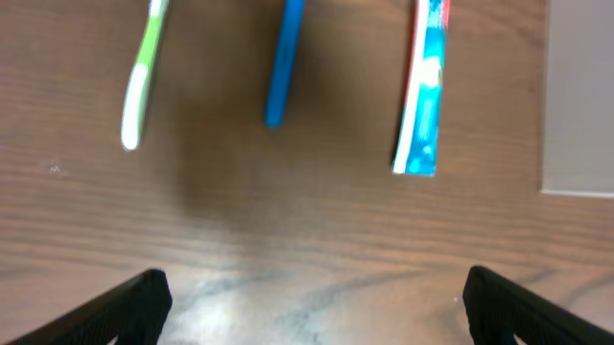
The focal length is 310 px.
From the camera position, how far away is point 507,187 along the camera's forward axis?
9.47 inches

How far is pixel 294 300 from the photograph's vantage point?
8.18 inches

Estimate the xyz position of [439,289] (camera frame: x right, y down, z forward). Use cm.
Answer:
(9.5, 8.6, 22.8)

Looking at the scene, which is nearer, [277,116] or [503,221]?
[277,116]

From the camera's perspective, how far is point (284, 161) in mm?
209

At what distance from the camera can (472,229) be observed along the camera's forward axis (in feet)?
0.767

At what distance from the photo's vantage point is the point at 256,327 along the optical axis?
0.203 meters

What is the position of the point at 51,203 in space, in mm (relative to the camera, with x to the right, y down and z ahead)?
(-153, 18, 182)

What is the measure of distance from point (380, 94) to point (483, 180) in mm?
104

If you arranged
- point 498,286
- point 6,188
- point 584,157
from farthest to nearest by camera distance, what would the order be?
point 584,157
point 6,188
point 498,286

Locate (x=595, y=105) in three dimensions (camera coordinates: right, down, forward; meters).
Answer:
(0.194, -0.046, 0.209)

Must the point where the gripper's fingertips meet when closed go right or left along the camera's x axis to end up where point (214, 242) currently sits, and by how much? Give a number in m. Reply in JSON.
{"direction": "left", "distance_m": 0.060}

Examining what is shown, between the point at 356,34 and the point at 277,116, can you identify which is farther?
the point at 356,34

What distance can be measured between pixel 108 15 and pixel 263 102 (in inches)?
4.21

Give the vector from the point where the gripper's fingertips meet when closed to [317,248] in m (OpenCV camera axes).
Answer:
(0.006, 0.017, 0.116)

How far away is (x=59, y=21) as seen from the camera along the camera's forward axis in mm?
185

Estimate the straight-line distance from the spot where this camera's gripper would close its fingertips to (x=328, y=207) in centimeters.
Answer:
11.9

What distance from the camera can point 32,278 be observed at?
7.05 inches

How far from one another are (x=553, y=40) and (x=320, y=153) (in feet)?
0.686

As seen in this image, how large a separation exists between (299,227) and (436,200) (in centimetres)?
10.3

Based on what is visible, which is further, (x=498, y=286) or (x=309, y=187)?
(x=309, y=187)

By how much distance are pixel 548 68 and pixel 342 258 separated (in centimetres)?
22.3

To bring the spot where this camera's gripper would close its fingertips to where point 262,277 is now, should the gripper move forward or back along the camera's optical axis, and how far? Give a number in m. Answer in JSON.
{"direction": "forward", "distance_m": 0.109}

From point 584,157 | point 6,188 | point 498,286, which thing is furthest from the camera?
point 584,157

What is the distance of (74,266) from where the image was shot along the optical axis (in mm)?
183

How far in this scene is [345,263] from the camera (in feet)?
0.705

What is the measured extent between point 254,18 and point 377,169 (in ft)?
0.432
